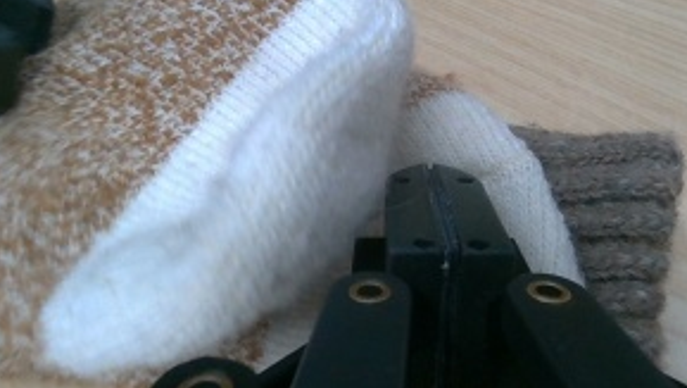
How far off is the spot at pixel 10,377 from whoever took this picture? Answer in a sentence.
Along the camera's viewing axis, the spot at pixel 10,377 is 14cm out.
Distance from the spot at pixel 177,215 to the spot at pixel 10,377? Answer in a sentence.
The real-world distance between the spot at pixel 10,377 and the spot at pixel 177,215 is approximately 8cm.
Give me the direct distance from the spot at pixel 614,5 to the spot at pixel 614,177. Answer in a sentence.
Measured in 3D, the distance from the spot at pixel 614,5 to the spot at pixel 614,177 is 11cm.
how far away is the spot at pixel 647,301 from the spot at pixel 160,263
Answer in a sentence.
A string stretched from the spot at pixel 160,263 to the spot at pixel 647,301 would measure 10cm.
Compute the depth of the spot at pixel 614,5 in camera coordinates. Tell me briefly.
The depth of the spot at pixel 614,5 is 18cm.
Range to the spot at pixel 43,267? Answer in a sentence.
In this image, the depth of the spot at pixel 43,267 is roughly 11cm.
